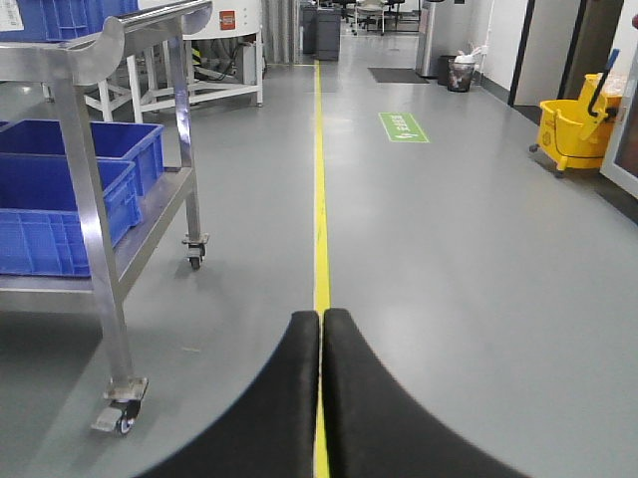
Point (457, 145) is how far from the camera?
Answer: 336.1 centimetres
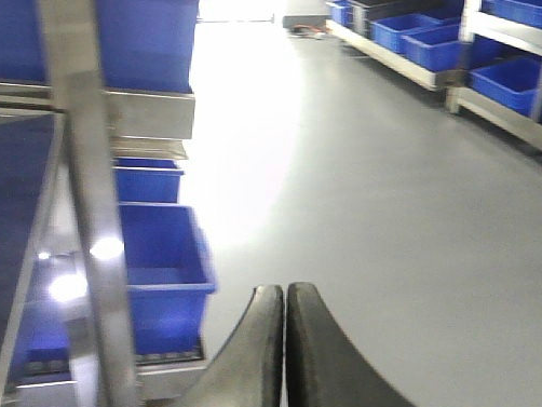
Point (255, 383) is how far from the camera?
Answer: 7.8 centimetres
